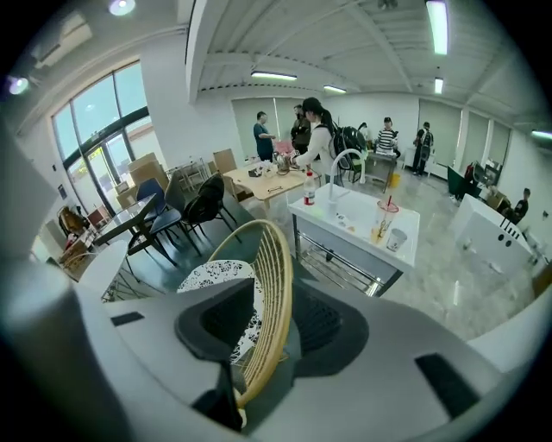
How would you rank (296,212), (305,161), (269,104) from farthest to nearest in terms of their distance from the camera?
1. (269,104)
2. (305,161)
3. (296,212)

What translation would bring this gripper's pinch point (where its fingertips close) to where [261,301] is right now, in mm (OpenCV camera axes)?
(-38, 211, 270)

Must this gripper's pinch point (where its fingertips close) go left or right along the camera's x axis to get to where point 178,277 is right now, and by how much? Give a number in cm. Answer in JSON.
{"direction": "left", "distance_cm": 98.2}

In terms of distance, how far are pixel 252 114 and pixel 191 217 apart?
456.8 cm

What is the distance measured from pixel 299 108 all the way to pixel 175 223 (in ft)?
11.006

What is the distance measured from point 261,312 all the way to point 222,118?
4912 mm

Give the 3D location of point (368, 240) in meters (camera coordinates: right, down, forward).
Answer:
(0.415, 0.094, 0.508)

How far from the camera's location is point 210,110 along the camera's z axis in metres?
3.056

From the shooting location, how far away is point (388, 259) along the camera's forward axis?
440 millimetres

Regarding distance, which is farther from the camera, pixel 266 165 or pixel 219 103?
pixel 219 103

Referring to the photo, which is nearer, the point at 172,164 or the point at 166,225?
the point at 166,225

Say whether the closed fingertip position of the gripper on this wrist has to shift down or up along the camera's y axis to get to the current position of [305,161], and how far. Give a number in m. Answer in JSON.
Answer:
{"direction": "up", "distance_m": 0.637}

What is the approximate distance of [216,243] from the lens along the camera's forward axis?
143.7 centimetres

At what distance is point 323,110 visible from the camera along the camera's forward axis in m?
1.004

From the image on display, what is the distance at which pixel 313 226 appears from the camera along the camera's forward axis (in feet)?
2.447

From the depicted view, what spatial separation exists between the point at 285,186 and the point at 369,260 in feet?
3.100

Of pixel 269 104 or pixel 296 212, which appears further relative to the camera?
pixel 269 104

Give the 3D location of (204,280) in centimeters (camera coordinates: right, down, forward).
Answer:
(-28.8, 25.0, 46.2)

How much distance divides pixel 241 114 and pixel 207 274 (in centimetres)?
496.0

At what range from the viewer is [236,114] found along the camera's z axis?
352.5 cm

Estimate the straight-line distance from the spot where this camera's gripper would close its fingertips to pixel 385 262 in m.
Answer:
0.625

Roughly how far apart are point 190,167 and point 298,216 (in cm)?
398.2

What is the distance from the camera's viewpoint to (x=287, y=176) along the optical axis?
4.727 ft

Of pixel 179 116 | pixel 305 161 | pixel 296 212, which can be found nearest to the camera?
pixel 296 212

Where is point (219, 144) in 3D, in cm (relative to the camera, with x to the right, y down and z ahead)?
(-184.2, -244.5, 372.7)

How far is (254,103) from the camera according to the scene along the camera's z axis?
3573mm

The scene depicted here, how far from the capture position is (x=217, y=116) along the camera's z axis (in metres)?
3.279
